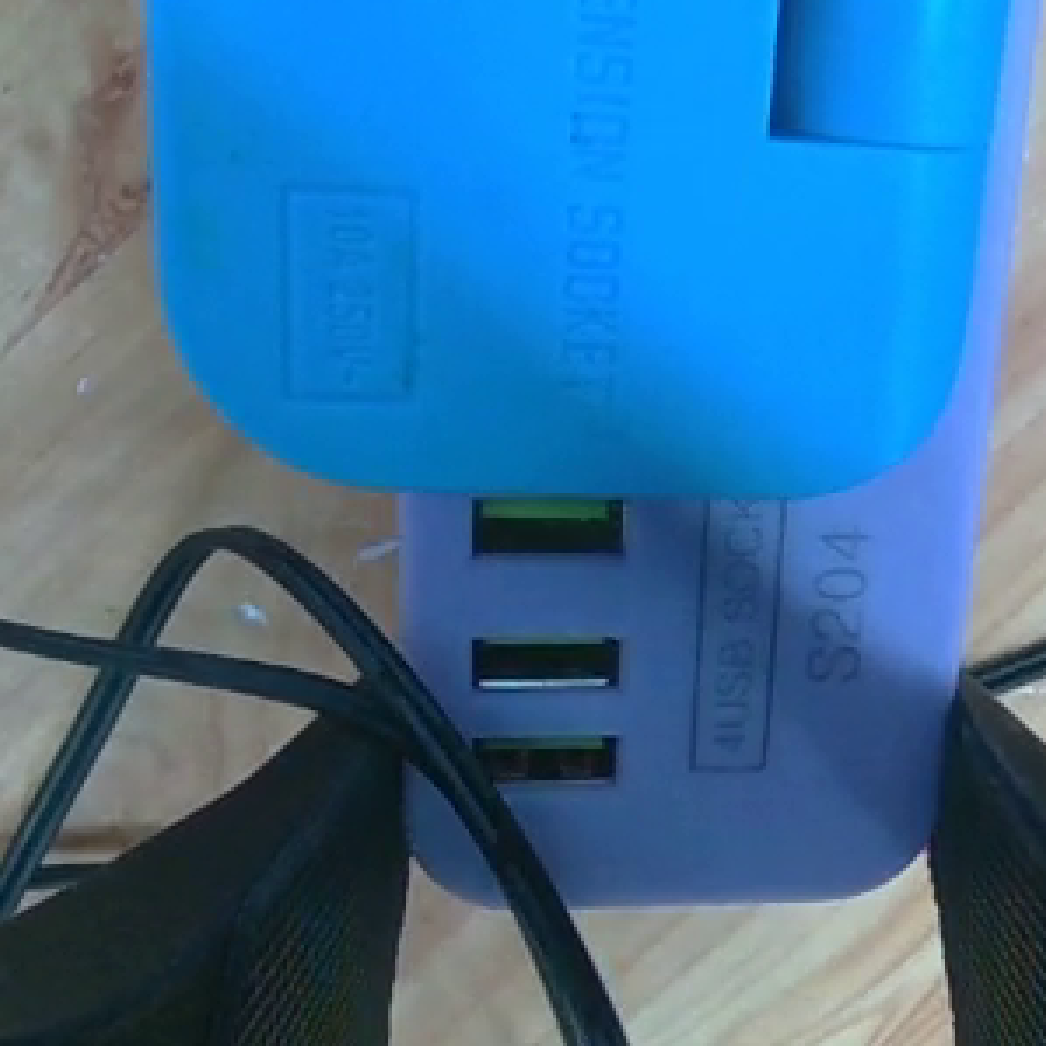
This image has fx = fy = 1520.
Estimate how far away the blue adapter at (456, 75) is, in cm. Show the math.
Actual size ≈ 5.4 cm
Opposite edges: (155, 75), (998, 75)
Size in the image = 998 - 155 = 843 px
Distance from the camera = focal length × actual size / size in the image = 1520 × 5.4 / 843 = 9.7 cm
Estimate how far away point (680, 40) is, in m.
0.095
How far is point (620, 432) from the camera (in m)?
0.104
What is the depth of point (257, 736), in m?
0.158
